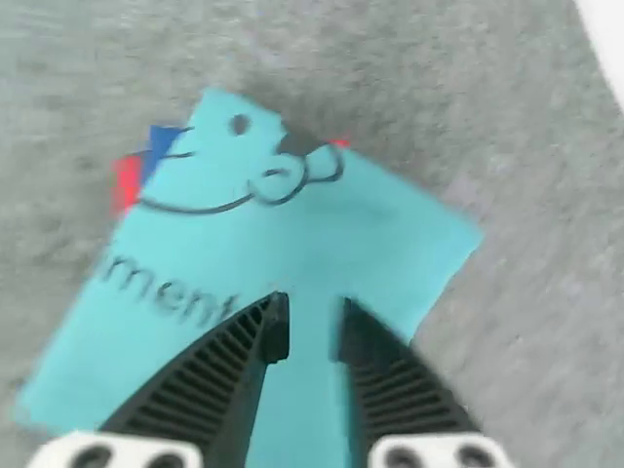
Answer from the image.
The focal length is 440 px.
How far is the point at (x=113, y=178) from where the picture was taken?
26.7 centimeters
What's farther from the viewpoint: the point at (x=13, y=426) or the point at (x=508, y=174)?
The point at (x=508, y=174)
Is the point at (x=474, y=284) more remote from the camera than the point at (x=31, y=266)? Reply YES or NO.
YES
